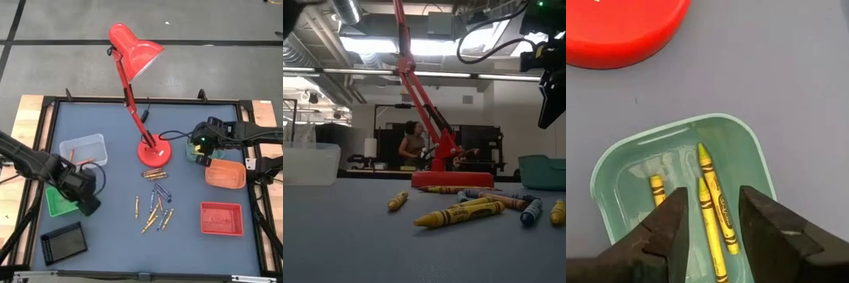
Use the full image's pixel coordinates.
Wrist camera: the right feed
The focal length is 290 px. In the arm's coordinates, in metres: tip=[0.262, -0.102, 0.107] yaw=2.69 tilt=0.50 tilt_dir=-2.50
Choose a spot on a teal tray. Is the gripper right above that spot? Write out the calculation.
Teal tray: pixel (612, 187)
Where the gripper would land: (663, 193)
Gap right in the image: about -0.038 m
Gap up in the image: about 0.005 m
Image right, in the arm's axes = (cos(yaw), sin(yaw)) = (cos(2.69), sin(2.69)) = (-0.900, 0.436)
Image up, in the arm's axes = (-sin(yaw), cos(yaw)) = (-0.436, -0.900)
Move = gap right * image right + gap up * image up = -0.038 * (-0.900, 0.436) + 0.005 * (-0.436, -0.900) = (0.032, -0.021) m
Goal = tip + move = (0.262, -0.102) + (0.032, -0.021) = (0.294, -0.123) m
Distance to move = sqrt(0.032^2 + (-0.021)^2) = 0.038 m
Lined up (within 0.02 m)? 0.038 >= 0.02, so no
